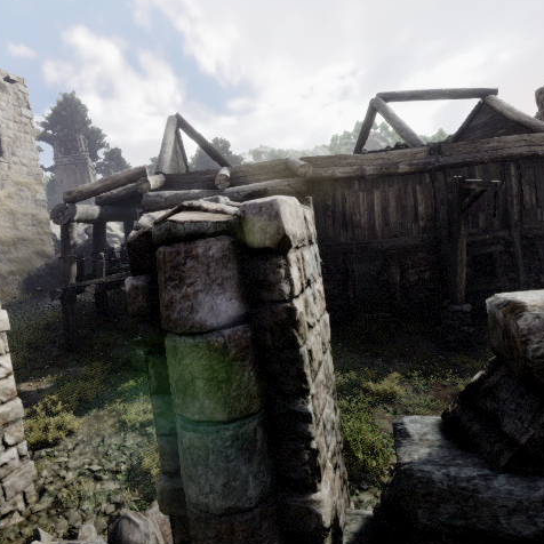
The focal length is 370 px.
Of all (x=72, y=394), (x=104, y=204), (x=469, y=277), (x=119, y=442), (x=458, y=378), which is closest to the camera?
(x=119, y=442)

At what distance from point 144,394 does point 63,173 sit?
35.9 metres

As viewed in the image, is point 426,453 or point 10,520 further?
point 10,520

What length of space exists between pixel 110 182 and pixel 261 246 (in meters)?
9.04

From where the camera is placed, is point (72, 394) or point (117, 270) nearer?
point (72, 394)

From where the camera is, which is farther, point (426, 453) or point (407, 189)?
point (407, 189)

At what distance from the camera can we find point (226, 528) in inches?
97.2

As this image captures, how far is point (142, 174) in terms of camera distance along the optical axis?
9.98 metres

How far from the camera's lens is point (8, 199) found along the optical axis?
15.6m

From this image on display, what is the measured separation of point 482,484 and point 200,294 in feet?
7.07

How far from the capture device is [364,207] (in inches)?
497

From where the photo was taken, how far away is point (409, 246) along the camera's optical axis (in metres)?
12.8

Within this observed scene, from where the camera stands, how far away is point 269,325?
8.34ft

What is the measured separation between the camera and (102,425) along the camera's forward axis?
7.03 meters

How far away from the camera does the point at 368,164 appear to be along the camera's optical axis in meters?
12.5

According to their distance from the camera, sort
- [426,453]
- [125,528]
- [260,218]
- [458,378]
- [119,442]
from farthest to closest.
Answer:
[458,378] → [119,442] → [125,528] → [426,453] → [260,218]

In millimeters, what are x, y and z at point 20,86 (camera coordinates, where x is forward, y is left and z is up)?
(16838, 12443, 9171)

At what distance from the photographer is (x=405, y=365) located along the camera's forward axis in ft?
32.9

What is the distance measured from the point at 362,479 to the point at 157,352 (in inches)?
192

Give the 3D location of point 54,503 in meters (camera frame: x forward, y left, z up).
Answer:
(5.23, 3.25, -3.44)

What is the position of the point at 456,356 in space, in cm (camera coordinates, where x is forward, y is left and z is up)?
(1062, -503, -230)

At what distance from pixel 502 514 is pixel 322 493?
3.62ft

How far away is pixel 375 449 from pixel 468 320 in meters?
6.07
